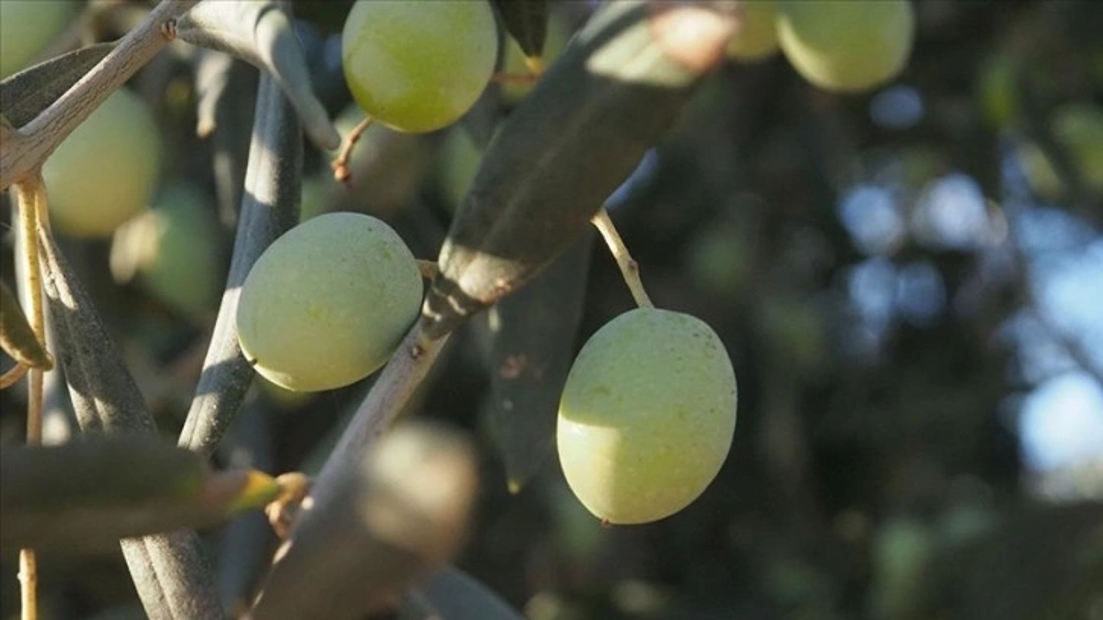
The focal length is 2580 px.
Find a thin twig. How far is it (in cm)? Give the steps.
Position in the image: (622, 259)
Endpoints: (599, 210), (647, 307)
Size in the image = √((647 − 599)² + (307 − 210)²) = 108 px
True size ≈ 1.1 cm
Distance from the camera = focal length × true size / size in the image = 2580 × 1.1 / 108 = 26.3 cm
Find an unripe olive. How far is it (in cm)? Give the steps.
Position in the image: (646, 415)
Endpoints: (613, 521), (678, 313)
Size in the image = √((678 − 613)² + (521 − 313)²) = 218 px
True size ≈ 2.1 cm
Distance from the camera = focal length × true size / size in the image = 2580 × 2.1 / 218 = 24.9 cm
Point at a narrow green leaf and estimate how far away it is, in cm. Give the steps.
Position in the image: (534, 359)
Endpoints: (509, 487), (582, 237)
Size in the image = √((582 − 509)² + (487 − 237)²) = 260 px
True size ≈ 3.3 cm
Distance from the camera = focal length × true size / size in the image = 2580 × 3.3 / 260 = 32.7 cm
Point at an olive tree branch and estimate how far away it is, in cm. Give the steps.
Position in the image: (379, 408)
Endpoints: (304, 515), (445, 335)
Size in the image = √((445 − 304)² + (515 − 335)²) = 229 px
True size ≈ 2.2 cm
Distance from the camera = focal length × true size / size in the image = 2580 × 2.2 / 229 = 24.8 cm
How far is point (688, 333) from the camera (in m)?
0.252
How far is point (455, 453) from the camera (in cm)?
20.6
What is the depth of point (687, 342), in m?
0.251
